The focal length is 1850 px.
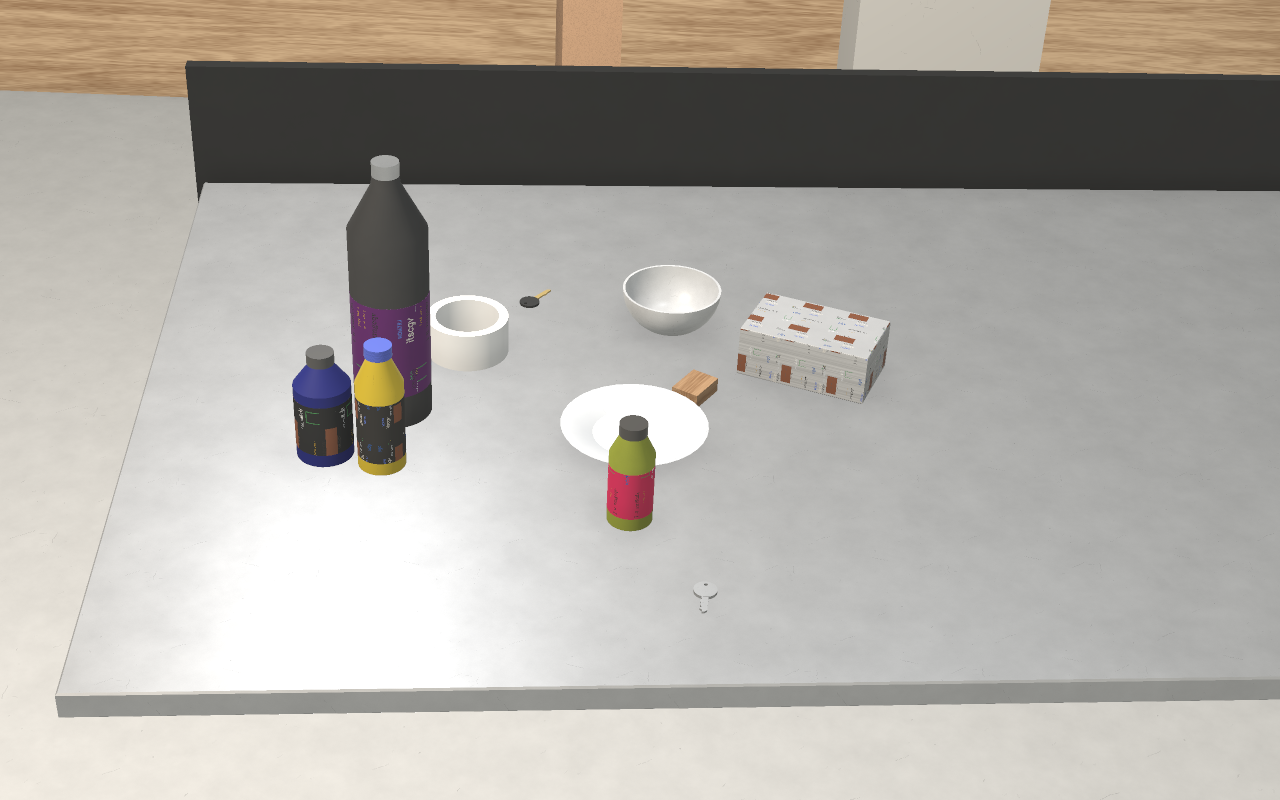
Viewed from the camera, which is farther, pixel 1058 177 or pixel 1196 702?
pixel 1196 702

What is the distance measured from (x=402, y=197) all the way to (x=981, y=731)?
137.6 centimetres

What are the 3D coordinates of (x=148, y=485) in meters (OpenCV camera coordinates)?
(-0.526, 0.091, 1.979)

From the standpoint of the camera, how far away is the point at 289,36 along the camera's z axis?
460.3cm

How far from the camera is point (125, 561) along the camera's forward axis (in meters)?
1.869

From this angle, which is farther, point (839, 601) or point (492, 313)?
point (492, 313)

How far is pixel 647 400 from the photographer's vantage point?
7.030 ft

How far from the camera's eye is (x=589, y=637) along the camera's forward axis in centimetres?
180.0

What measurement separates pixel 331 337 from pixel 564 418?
1.126ft

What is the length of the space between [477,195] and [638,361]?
0.483m

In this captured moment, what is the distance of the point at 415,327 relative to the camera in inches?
80.02

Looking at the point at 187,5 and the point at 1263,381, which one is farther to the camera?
the point at 187,5

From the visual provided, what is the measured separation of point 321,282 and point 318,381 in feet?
1.362

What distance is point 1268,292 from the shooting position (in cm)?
244.7

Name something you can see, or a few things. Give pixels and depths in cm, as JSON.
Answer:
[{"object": "bottle", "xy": [631, 476], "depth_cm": 190.9}]

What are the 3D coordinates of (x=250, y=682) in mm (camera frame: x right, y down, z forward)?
(-363, 263, 1725)

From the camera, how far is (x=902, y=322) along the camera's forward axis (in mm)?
2339

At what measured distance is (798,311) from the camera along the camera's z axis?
2225mm
